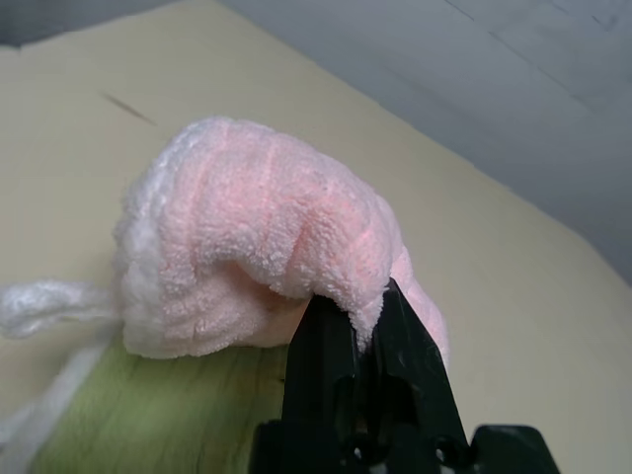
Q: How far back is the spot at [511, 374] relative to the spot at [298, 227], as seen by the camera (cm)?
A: 27.9cm, approximately.
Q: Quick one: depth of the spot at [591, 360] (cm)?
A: 50.1cm.
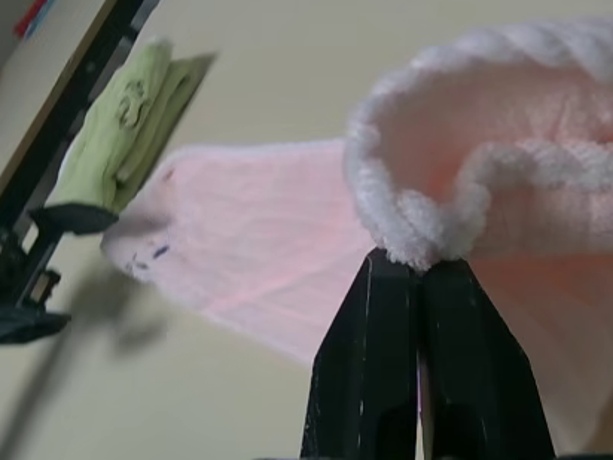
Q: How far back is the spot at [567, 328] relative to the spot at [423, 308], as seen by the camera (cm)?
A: 4.8cm, approximately.
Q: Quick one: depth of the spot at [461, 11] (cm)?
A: 31.9cm.
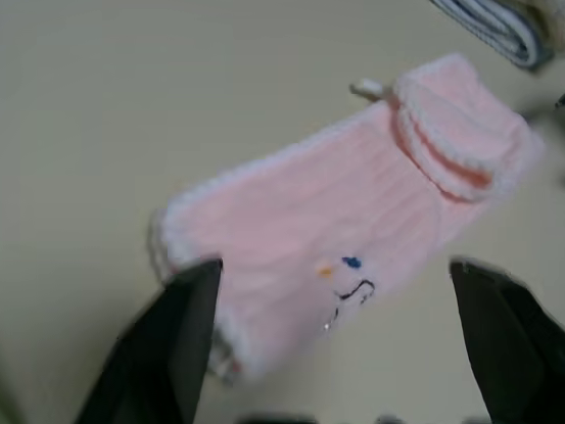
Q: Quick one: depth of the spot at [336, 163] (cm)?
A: 28.1cm.
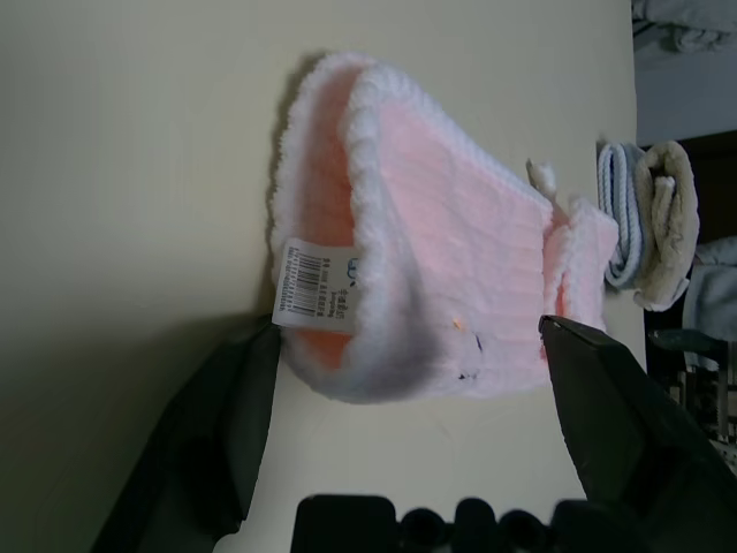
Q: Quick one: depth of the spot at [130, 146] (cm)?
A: 9.9cm.
